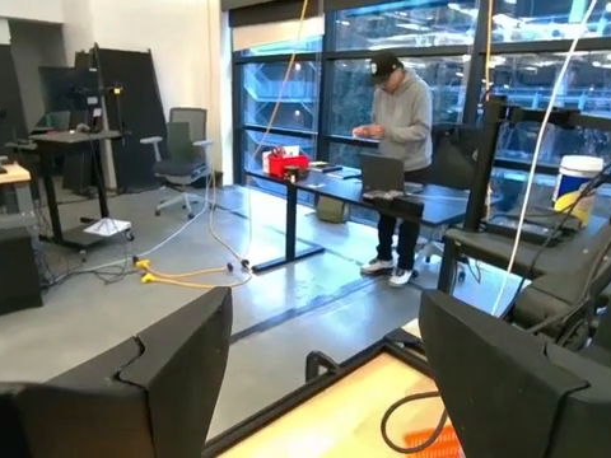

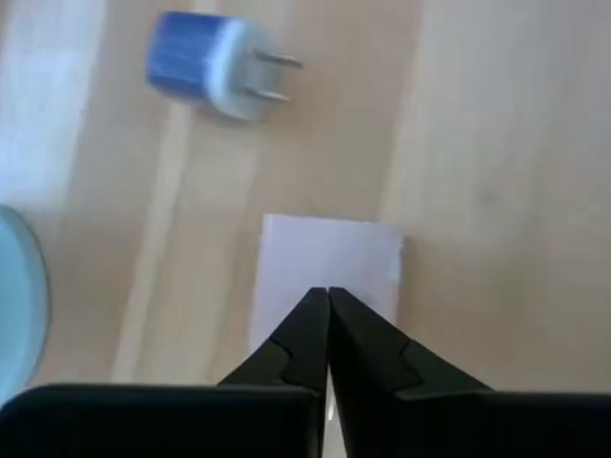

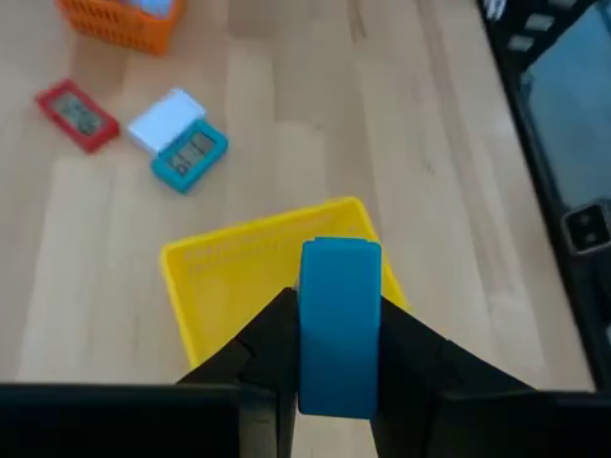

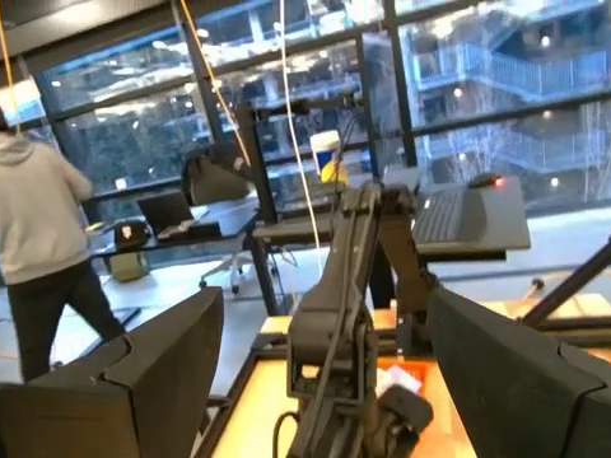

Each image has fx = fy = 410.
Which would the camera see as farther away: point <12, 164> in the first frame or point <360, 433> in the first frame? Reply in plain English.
Point <12, 164> in the first frame sits farther back.
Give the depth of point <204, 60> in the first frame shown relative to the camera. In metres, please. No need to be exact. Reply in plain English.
It's roughly 5.0m from the lens.
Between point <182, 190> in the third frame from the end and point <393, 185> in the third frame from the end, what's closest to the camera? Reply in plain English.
The closer one is point <393, 185> in the third frame from the end.
